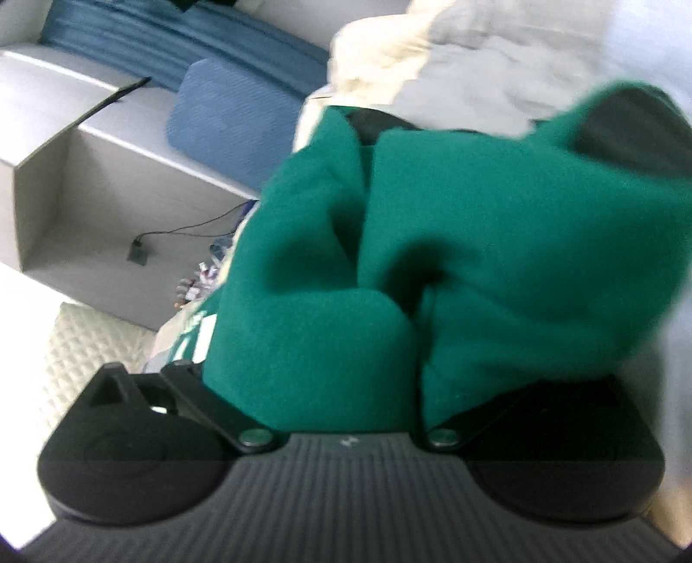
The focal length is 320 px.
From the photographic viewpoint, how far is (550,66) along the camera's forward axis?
0.415 feet

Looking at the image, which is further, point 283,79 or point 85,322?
point 283,79

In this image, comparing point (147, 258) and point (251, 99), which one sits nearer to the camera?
point (251, 99)

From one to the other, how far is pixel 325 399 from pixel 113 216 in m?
1.448

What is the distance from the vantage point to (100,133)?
33.76 inches

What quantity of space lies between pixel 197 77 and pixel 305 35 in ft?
3.354

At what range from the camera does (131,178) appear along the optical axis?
100.8 cm

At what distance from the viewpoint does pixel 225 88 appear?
93.4cm

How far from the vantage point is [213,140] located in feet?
3.399

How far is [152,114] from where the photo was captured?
1.164 m

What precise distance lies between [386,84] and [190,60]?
178.8 centimetres

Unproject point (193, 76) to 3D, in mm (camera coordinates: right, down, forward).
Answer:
(-556, -681, 884)

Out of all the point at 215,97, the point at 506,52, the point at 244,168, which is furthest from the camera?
the point at 244,168

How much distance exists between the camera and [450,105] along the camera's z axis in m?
0.193

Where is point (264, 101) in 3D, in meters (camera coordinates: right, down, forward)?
(-0.303, -0.589, 0.984)

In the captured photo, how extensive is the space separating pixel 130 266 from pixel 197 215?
1.216ft

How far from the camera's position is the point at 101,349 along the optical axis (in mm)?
778
